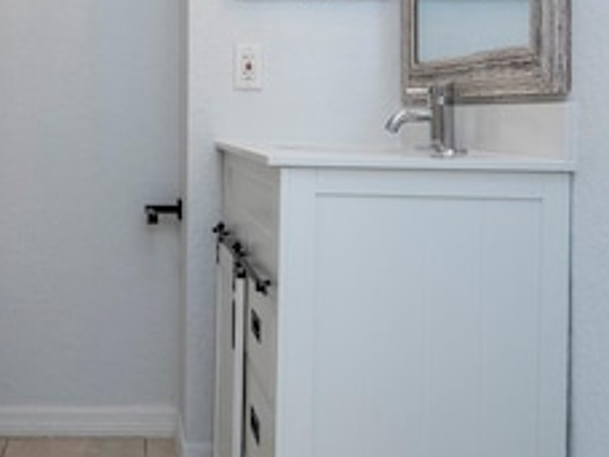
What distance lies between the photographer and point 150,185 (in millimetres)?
2213

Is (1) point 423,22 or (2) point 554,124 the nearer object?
(2) point 554,124

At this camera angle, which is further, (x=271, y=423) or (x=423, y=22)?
(x=423, y=22)

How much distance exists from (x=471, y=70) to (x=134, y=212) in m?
1.08

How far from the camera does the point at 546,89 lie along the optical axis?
1435 mm

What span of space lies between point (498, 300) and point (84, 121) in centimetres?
132

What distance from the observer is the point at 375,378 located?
1.35 metres

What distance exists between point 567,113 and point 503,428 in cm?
56

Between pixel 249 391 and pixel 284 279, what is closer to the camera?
pixel 284 279

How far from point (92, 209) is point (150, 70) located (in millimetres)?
485

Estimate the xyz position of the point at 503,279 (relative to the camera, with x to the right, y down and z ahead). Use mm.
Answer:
(315, 72, 1385)

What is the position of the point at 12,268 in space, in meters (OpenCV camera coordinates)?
(-0.93, 0.14, 2.14)

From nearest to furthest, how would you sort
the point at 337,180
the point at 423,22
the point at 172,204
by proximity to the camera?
the point at 337,180
the point at 423,22
the point at 172,204

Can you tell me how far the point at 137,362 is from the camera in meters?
2.29

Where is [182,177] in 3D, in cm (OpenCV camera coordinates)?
(-37, -15, 209)

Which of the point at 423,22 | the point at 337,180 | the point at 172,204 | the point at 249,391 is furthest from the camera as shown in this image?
the point at 172,204

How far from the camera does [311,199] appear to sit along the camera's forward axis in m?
1.28

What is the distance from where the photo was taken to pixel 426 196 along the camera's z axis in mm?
1330

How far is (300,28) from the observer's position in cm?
200

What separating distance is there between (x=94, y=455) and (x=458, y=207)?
1.39m

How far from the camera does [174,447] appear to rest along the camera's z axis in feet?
7.39

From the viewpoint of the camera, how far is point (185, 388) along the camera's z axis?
2.14 m

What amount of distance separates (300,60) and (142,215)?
0.70 metres
